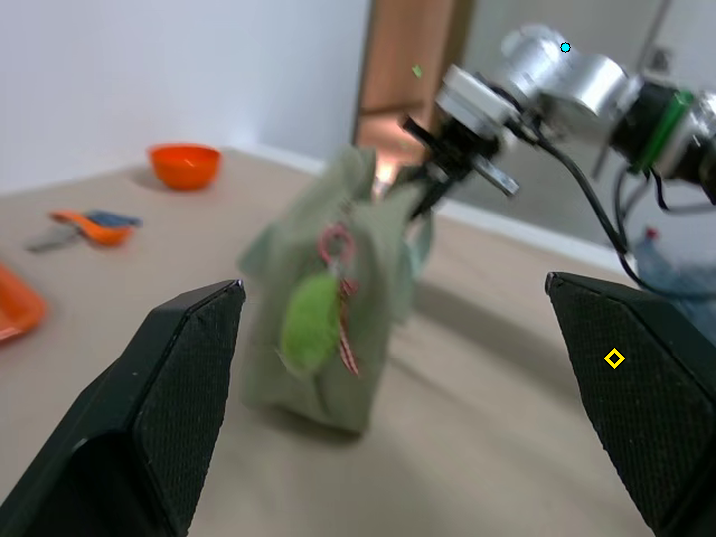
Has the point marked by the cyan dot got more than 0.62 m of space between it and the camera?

No.

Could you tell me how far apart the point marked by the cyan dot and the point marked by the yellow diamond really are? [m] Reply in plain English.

Estimated: 0.337 m.

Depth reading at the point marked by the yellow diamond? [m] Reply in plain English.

0.077 m from the camera.

